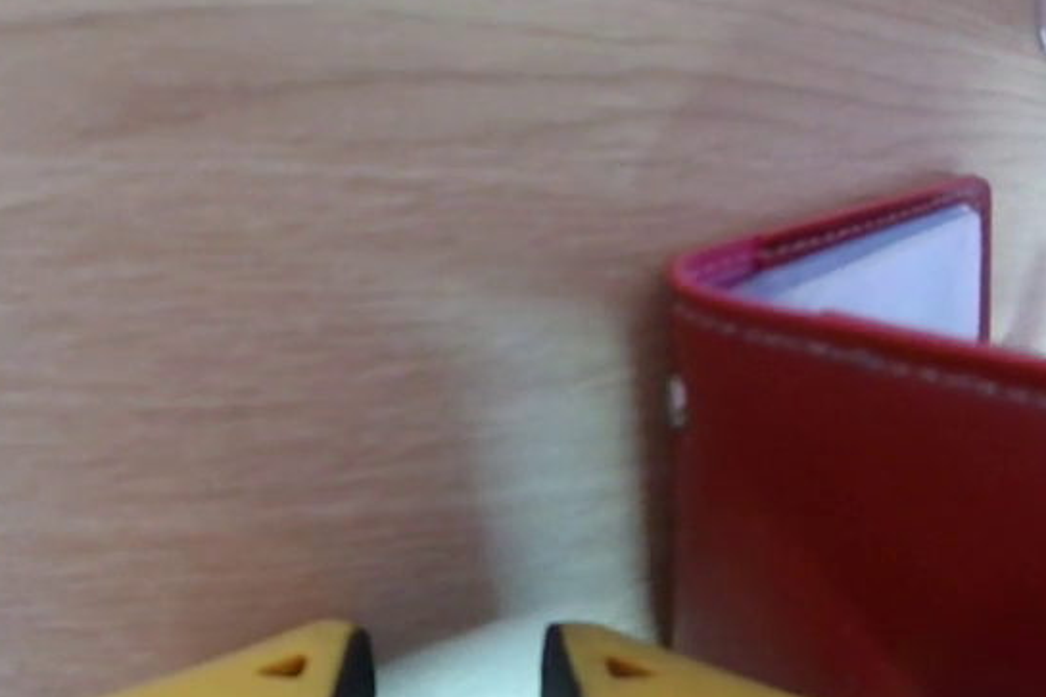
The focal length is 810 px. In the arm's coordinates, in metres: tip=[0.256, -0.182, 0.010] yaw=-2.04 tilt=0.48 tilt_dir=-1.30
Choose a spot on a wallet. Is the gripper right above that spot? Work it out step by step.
Wallet: pixel (939, 534)
Going straight down, the gripper lands at: (441, 625)
Offset right in the image: about 0.029 m
Offset up in the image: about 0.028 m
Image right, in the arm's axes = (cos(yaw), sin(yaw)) = (cos(-2.04), sin(-2.04)) = (-0.452, -0.892)
Image up, in the arm's axes = (-sin(yaw), cos(yaw)) = (0.892, -0.452)
Move = offset right * image right + offset up * image up = 0.029 * (-0.452, -0.892) + 0.028 * (0.892, -0.452) = (0.012, -0.039) m
Target = tip + move = (0.256, -0.182) + (0.012, -0.039) = (0.268, -0.221) m
Distance to move = sqrt(0.012^2 + (-0.039)^2) = 0.041 m
Lined up (within 0.02 m)? 0.041 >= 0.02, so no
